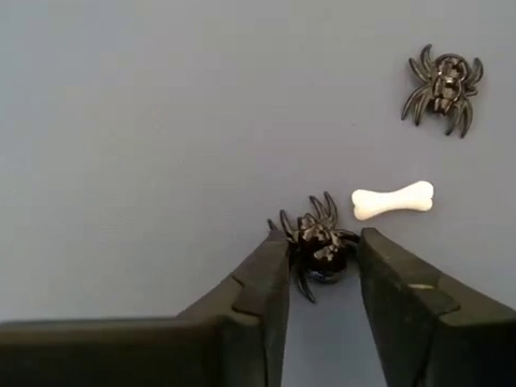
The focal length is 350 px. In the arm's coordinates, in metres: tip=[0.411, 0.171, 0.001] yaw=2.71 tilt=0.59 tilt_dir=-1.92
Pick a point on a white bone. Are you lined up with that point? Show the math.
White bone: at (393, 199)
Going straight down, the gripper lands at: (322, 252)
Offset right in the image ≈ 0.023 m
Offset up in the image ≈ 0.017 m
Image right, in the arm's axes = (cos(yaw), sin(yaw)) = (cos(2.71), sin(2.71)) = (-0.908, 0.418)
Image up, in the arm's axes = (-sin(yaw), cos(yaw)) = (-0.418, -0.908)
Move = offset right × image right + offset up × image up = 0.023 × (-0.908, 0.418) + 0.017 × (-0.418, -0.908) = (-0.028, -0.006) m
Goal = tip + move = (0.411, 0.171) + (-0.028, -0.006) = (0.383, 0.165) m
Length of the move = √((-0.028)² + (-0.006)²) = 0.029 m
Lined up (within 0.02 m)? 0.029 ≥ 0.02, so no
